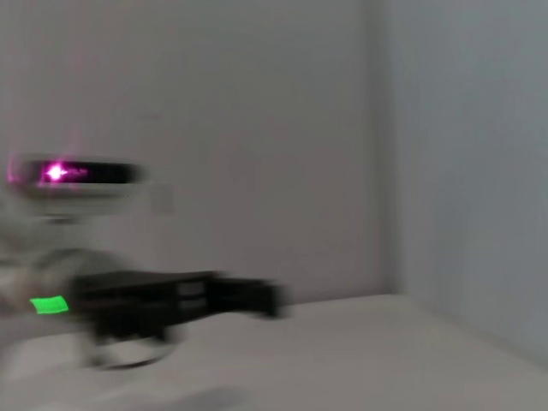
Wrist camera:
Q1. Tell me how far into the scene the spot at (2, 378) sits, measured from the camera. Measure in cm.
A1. 67.7 centimeters

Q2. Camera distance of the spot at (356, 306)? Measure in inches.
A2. 35.2 inches

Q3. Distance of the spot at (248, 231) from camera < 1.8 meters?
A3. yep

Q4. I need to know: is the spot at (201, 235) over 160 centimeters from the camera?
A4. nope

